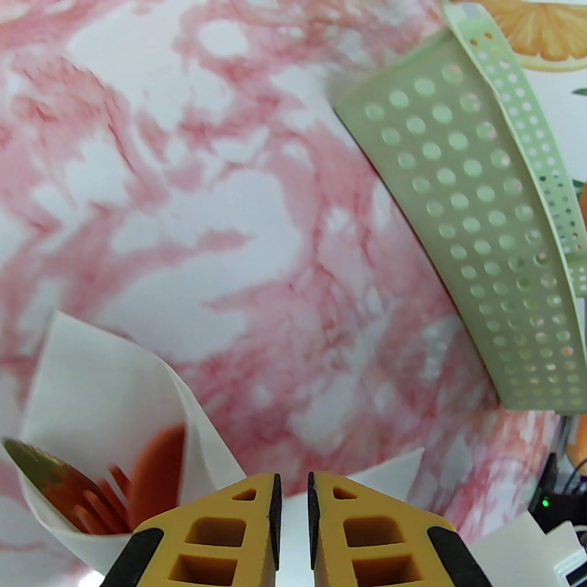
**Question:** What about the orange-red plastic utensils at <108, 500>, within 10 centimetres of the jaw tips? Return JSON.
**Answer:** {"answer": true}

